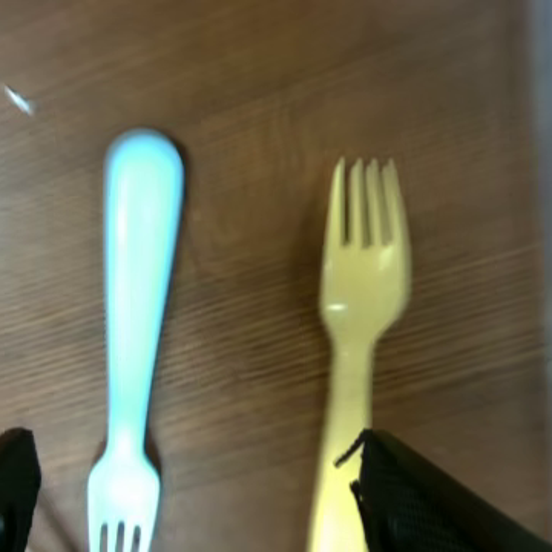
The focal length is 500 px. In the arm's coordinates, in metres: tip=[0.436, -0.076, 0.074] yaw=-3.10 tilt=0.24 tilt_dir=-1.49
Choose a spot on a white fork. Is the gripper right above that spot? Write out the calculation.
White fork: at (144, 167)
Spot straight below the gripper: (201, 320)
Gap right in the picture ≈ -0.018 m
Gap up in the picture ≈ 0.053 m
Picture right, in the arm's axes = (cos(yaw), sin(yaw)) = (cos(-3.10), sin(-3.10)) = (-0.999, -0.042)
Picture up, in the arm's axes = (-sin(yaw), cos(yaw)) = (0.042, -0.999)
Move = gap right × picture right + gap up × picture up = -0.018 × (-0.999, -0.042) + 0.053 × (0.042, -0.999) = (0.020, -0.052) m
Goal = tip + move = (0.436, -0.076) + (0.020, -0.052) = (0.456, -0.128) m
Length of the move = √(0.020² + (-0.052)²) = 0.056 m
Lined up (within 0.02 m)? 0.056 ≥ 0.02, so no
